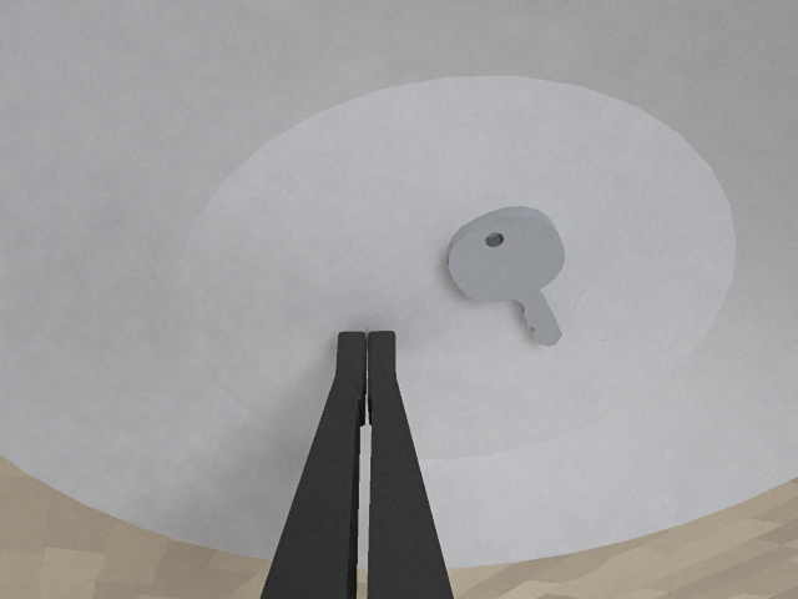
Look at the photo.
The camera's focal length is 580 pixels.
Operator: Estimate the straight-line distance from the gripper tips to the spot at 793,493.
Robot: About 0.207 metres from the spot at 793,493.
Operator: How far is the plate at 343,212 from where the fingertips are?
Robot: My estimate: 0.042 metres.
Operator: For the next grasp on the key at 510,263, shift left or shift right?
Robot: Confirmed: right.
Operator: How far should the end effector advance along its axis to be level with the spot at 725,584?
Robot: 0.009 metres in the pointing direction.
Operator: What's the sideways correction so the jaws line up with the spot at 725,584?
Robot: Just about 0.193 metres right.
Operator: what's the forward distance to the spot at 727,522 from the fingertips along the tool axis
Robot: 0.009 metres more.
